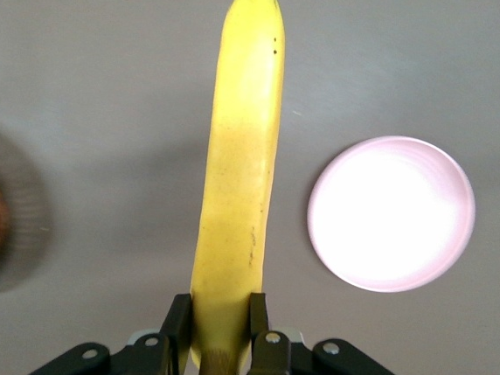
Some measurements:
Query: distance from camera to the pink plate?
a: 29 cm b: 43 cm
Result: b
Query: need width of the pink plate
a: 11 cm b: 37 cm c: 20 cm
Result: c
